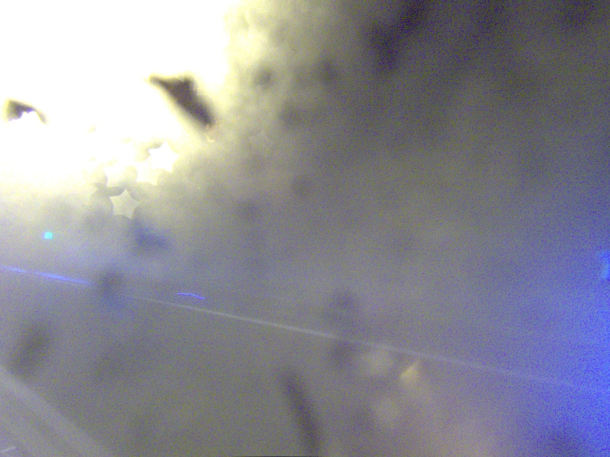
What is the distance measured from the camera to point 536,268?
545 centimetres

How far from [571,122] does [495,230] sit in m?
1.64

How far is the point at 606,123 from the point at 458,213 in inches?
80.3

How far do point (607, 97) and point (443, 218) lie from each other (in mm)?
2427

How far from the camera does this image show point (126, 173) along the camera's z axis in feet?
39.8

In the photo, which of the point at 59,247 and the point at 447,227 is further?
the point at 59,247

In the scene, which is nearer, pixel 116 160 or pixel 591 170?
pixel 591 170

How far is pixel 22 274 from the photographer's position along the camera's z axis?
1385 cm

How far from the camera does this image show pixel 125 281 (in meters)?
12.1

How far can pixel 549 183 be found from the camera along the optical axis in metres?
5.39

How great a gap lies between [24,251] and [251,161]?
1687cm

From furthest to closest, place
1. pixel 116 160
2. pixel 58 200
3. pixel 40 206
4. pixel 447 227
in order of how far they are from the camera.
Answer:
pixel 40 206 → pixel 58 200 → pixel 116 160 → pixel 447 227

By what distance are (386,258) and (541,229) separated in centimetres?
229

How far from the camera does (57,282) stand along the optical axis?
11.3 metres

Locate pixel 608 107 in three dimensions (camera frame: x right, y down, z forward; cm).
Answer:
(374, -146, 497)

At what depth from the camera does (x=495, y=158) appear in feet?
19.0

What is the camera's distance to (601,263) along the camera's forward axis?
5.05 m

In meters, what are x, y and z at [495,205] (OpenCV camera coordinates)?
(2.79, -0.33, 5.79)

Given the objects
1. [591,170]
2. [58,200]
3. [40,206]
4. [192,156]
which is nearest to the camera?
[591,170]

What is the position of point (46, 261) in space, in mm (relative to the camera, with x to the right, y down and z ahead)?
(-11759, 1470, 16552)

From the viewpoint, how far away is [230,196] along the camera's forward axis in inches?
363

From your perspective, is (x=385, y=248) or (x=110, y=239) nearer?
(x=385, y=248)

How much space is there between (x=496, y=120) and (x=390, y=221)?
219 cm
